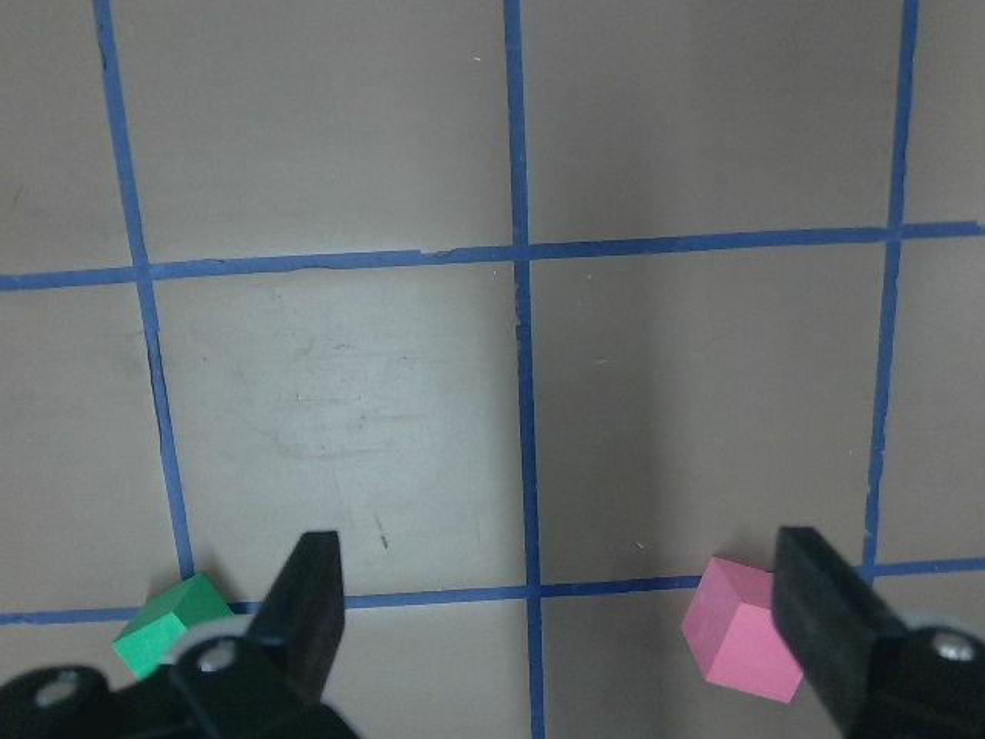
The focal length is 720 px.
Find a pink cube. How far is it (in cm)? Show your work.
Pixel: (742, 628)
Endpoints: (731, 689), (765, 569)
Size in pixels = √((765 − 731)² + (689 − 569)²) = 125 px
True size ≈ 8.3 cm
Distance = focal length × true size ÷ size in pixels = 720 × 8.3 ÷ 125 = 47.8 cm
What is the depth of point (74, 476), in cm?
48.3
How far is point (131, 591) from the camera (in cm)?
50.3
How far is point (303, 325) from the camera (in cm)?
46.4
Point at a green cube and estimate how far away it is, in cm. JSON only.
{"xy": [173, 621], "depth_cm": 45.5}
